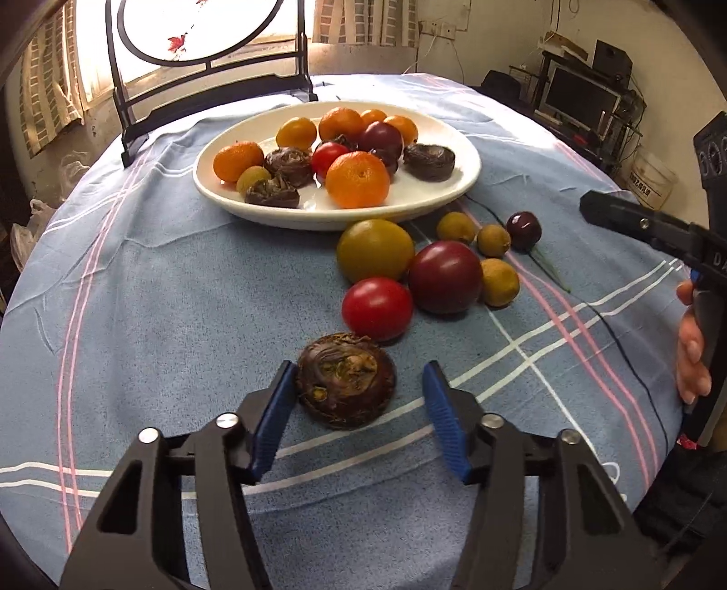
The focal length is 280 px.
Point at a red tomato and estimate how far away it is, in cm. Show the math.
Position in the image: (377, 308)
Endpoints: (344, 296), (410, 319)
Apparent size = √((410 - 344)² + (319 - 296)²) = 70 px
Real size ≈ 3.1 cm
Depth = focal length · real size / apparent size = 280 · 3.1 / 70 = 12.4 cm
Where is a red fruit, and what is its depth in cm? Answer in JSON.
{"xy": [445, 273], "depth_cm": 12.5}
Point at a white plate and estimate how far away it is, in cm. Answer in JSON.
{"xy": [261, 128], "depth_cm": 26.1}
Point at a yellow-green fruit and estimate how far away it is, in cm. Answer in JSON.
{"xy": [500, 281], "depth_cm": 13.6}
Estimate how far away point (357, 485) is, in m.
0.09
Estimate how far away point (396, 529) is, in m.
0.08
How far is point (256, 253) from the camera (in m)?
0.17
